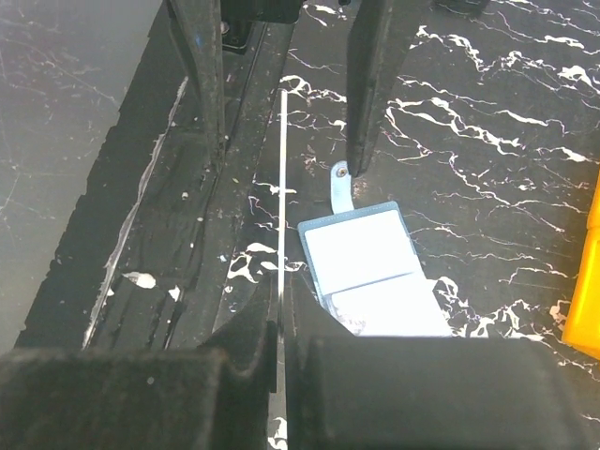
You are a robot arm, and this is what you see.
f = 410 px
The depth of the spot at <372, 114> is 15.8 centimetres.
Looking through the camera, the spot at <460, 41> is about 51.3 centimetres away.
The real-world distance between the spot at <372, 114> and the spot at <528, 20> is approximately 52.4 centimetres.
In this image, the depth of the spot at <556, 167> is roughly 45.8 centimetres.
The distance separating the spot at <315, 159> and the spot at <196, 46> is roughly 29.0 centimetres.
Looking through the camera, the spot at <360, 242> is about 38.4 centimetres away.
The range from the camera to the spot at <315, 159> is 42.5 centimetres.
